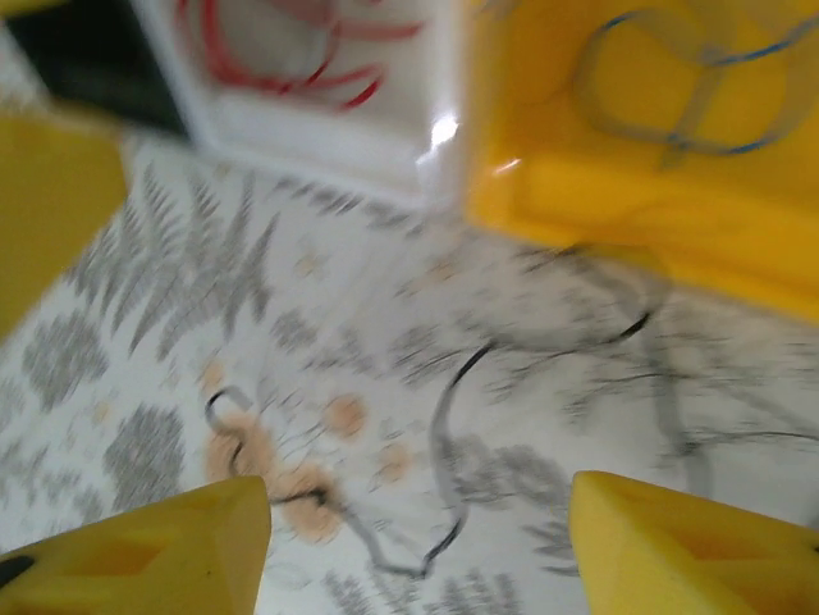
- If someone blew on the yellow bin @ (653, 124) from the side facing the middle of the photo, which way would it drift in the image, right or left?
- Right
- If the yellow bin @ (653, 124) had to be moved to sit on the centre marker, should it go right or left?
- Left
